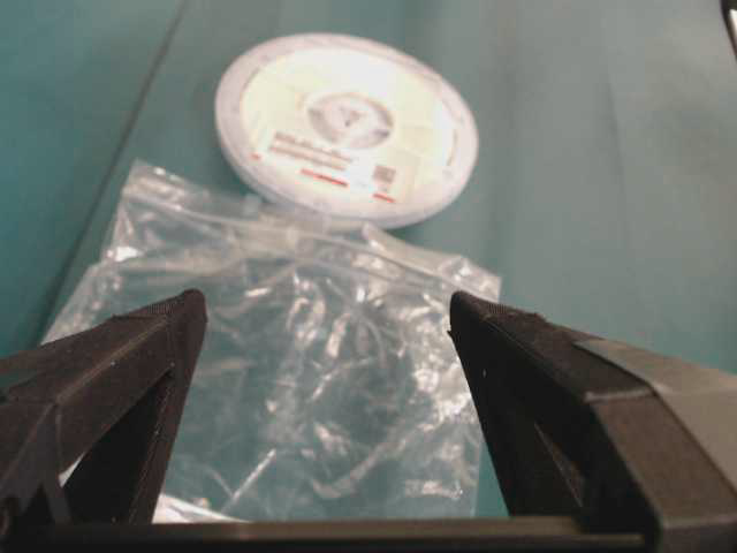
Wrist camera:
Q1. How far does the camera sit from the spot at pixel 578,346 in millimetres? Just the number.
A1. 108

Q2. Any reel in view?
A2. yes

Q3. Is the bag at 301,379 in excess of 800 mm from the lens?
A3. no

